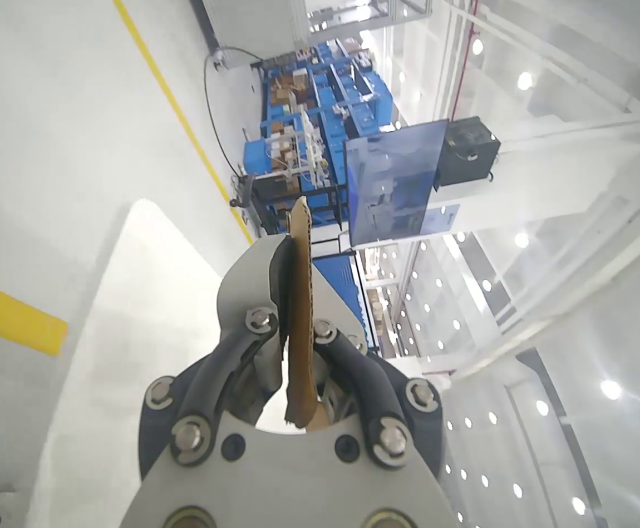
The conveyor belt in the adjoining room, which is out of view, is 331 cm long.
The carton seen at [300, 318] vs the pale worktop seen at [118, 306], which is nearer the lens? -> The carton
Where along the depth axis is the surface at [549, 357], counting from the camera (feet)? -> 13.7 feet
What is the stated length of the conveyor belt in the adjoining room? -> The conveyor belt in the adjoining room is stated to be 331 cm long.
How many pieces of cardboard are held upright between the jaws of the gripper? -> One piece
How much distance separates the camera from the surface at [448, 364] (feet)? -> 18.8 feet
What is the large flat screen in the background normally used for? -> It is normally used for displaying images, video or other information.
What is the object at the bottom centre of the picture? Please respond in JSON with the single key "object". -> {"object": "robotic gripper"}
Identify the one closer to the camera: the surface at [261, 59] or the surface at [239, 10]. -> The surface at [239, 10]
